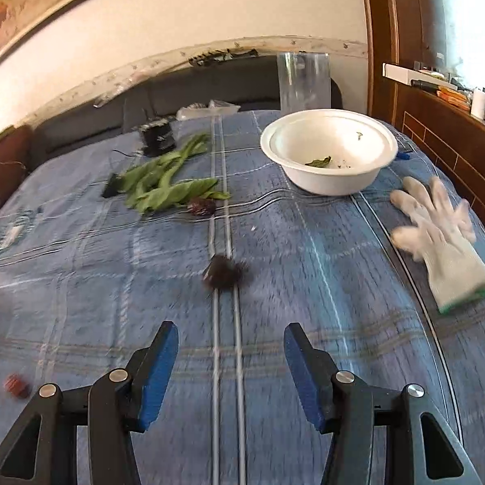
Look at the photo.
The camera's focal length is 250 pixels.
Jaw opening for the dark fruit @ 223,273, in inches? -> Measured across, the dark fruit @ 223,273 comes to 1.0 in.
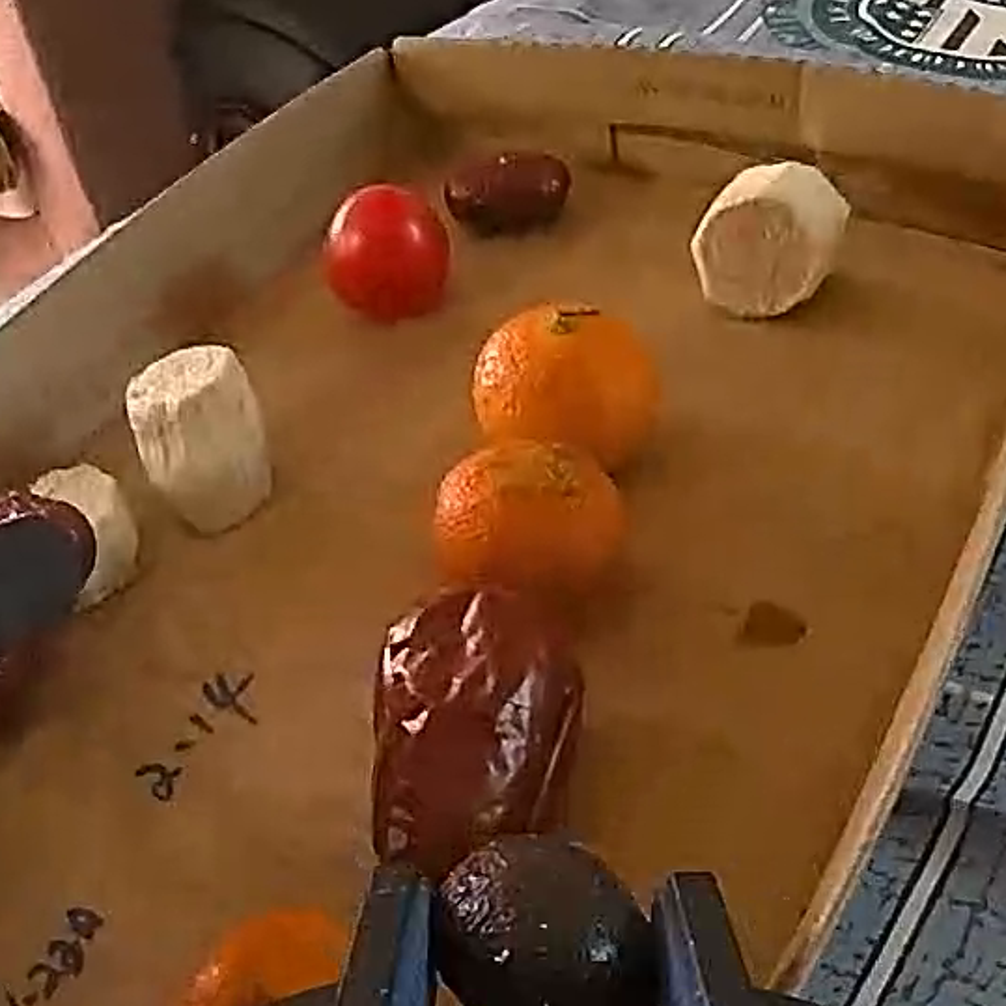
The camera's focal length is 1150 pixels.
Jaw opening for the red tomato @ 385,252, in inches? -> Measured across, the red tomato @ 385,252 comes to 1.2 in.
